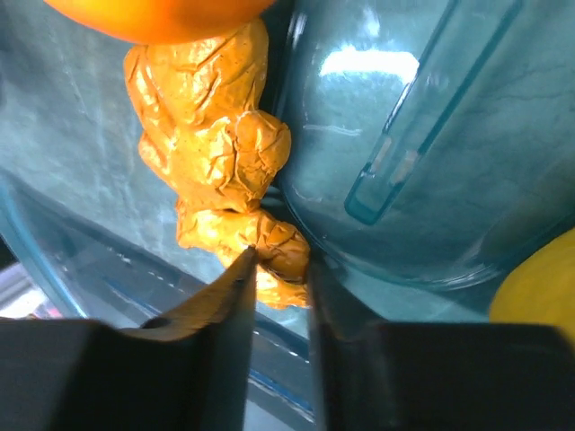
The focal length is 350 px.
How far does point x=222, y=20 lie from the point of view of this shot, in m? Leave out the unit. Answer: 0.081
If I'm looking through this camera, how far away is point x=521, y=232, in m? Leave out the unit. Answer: 0.105
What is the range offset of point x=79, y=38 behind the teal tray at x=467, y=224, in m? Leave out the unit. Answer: 0.064
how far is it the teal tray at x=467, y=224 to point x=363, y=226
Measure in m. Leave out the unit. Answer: 0.039
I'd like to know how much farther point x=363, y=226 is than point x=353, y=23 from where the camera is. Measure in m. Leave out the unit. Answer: 0.039
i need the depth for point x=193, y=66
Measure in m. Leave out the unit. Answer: 0.099
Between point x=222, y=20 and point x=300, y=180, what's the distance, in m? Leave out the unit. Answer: 0.073
